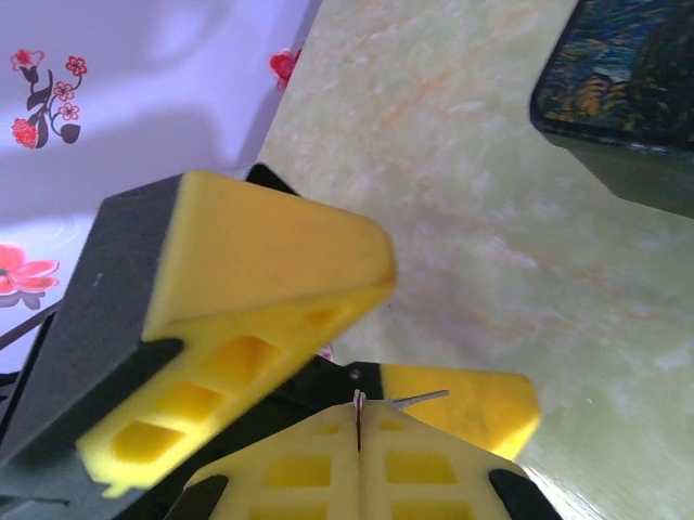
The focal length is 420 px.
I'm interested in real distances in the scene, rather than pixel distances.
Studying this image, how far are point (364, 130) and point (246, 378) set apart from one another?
13.49 inches

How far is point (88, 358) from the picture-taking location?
0.063 meters

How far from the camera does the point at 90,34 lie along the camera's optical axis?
464mm

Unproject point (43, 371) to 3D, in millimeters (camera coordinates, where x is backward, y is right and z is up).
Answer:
(-69, -50, -18)

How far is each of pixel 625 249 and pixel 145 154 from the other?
0.536 m

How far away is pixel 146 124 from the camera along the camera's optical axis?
52.6 centimetres

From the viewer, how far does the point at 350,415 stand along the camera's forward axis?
84mm

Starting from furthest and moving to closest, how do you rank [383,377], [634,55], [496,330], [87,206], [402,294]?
[87,206]
[402,294]
[496,330]
[383,377]
[634,55]

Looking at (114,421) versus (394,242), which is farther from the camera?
(394,242)

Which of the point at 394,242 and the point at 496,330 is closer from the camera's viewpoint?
the point at 496,330

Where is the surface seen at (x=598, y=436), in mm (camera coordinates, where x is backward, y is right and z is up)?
(-193, 115, -81)

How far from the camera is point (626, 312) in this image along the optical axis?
196 millimetres

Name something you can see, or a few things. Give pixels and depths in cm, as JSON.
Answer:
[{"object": "key", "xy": [429, 395], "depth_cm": 15.4}]

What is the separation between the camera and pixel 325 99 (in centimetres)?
44.6

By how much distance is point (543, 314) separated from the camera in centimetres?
22.4

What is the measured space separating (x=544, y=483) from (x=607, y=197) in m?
0.147

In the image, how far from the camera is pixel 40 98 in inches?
18.20

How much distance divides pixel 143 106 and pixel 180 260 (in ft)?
1.784
